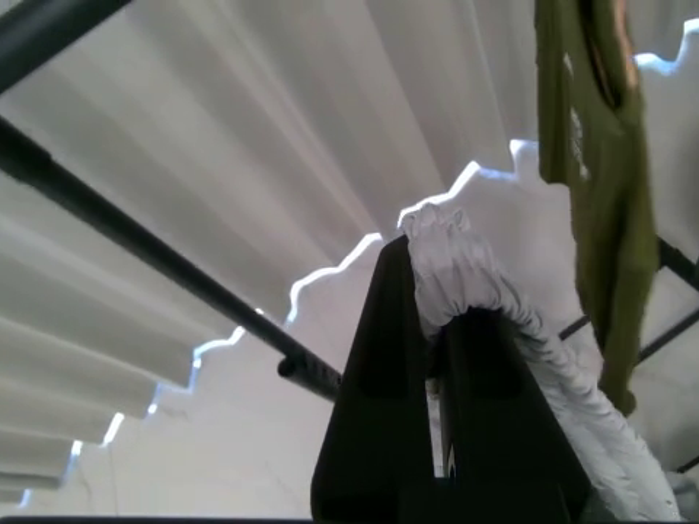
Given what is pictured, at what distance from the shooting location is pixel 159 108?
0.939 m

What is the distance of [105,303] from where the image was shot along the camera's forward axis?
1.226 meters

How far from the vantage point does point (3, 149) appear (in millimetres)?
273

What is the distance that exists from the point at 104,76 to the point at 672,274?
4.184 ft

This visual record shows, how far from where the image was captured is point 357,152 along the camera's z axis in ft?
3.992

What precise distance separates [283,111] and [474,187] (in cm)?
66.9

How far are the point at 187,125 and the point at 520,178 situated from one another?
0.936 m

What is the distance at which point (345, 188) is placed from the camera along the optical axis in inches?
50.05

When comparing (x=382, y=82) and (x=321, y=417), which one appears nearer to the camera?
(x=382, y=82)

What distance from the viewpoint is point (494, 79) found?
1.178 metres

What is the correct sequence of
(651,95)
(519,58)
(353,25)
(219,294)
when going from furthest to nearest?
1. (651,95)
2. (519,58)
3. (353,25)
4. (219,294)

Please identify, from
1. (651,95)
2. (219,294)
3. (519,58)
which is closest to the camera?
(219,294)

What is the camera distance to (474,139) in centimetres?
134.6

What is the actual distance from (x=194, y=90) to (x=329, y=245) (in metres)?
0.621

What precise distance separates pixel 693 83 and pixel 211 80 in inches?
52.22

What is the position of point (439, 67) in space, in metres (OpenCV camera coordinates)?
(0.218, -0.471, 1.134)

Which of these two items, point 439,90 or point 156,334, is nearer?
point 439,90

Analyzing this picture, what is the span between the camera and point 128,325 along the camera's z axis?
131.4cm

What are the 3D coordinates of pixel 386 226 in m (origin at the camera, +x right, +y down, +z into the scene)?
(0.115, -0.108, 1.435)

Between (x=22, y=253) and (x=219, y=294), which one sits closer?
(x=219, y=294)

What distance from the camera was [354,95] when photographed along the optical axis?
3.611 feet

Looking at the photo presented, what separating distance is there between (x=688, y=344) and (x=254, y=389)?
113.2 centimetres

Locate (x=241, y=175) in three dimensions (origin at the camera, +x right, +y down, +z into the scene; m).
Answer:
(-0.252, -0.203, 1.128)
